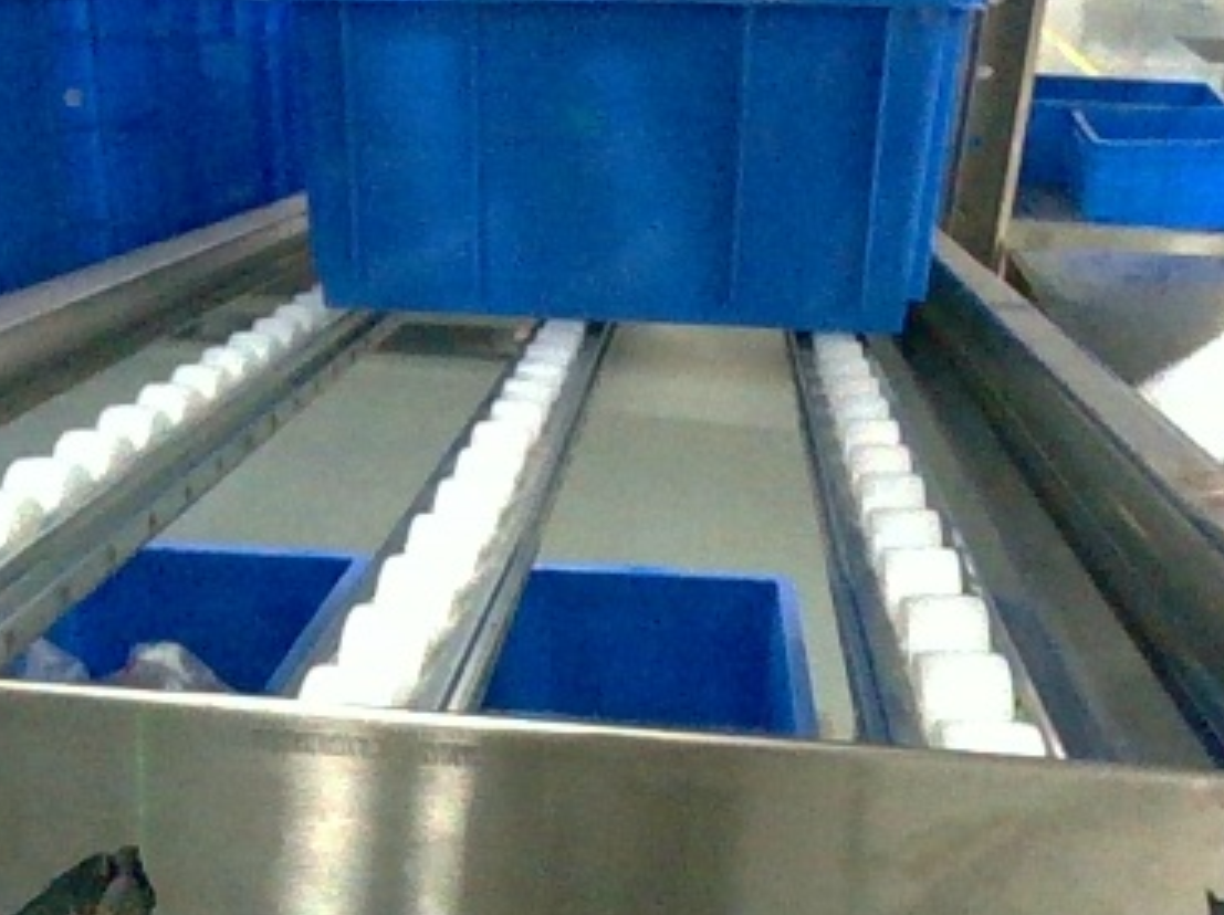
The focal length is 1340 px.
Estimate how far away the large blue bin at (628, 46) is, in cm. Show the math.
Actual size: about 32.2 cm
Edge pixels: (303, 46), (960, 46)
Apparent size = 960 - 303 = 657 px
Depth = focal length * actual size / apparent size = 1340 * 32.2 / 657 = 65.7 cm
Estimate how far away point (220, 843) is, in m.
0.262
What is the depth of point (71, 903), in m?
0.090
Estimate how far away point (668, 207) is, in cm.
67.4
